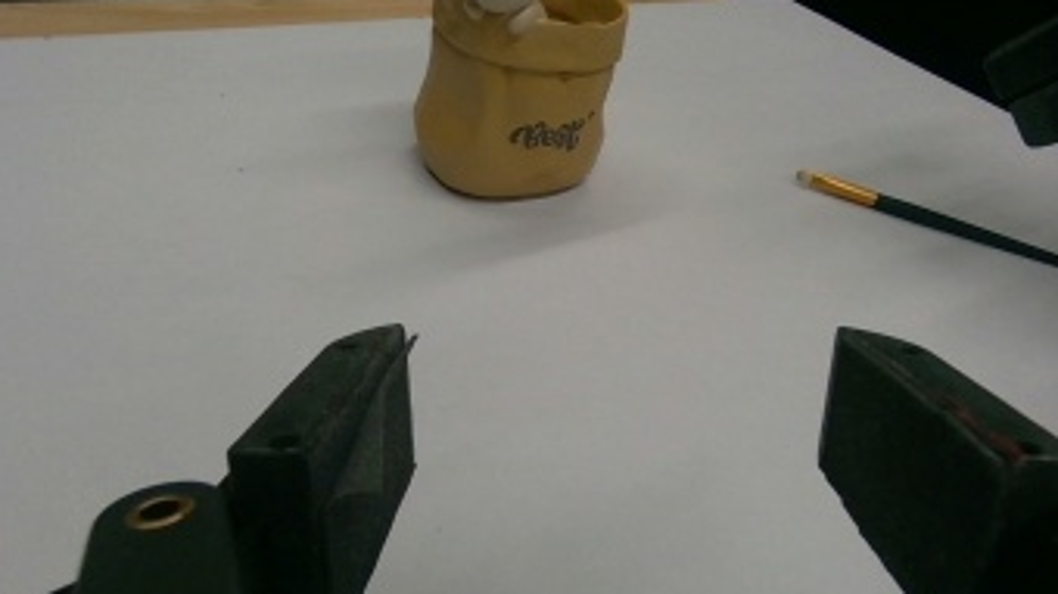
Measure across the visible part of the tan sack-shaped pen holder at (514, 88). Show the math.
True size ≈ 7.1 cm
Edge pixels: (431, 68), (603, 96)
Size in pixels = sqrt((603 - 431)^2 + (96 - 68)^2) = 174 px
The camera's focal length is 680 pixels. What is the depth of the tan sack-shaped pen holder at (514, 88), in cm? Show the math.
Depth = focal length * true size / size in pixels = 680 * 7.1 / 174 = 27.7 cm
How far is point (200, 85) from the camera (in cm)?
32.2
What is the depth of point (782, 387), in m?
0.249
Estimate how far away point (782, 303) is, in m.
0.286
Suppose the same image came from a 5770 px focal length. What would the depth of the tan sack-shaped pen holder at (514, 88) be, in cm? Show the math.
Depth = focal length * true size / size in pixels = 5770 * 7.1 / 174 = 235.4 cm
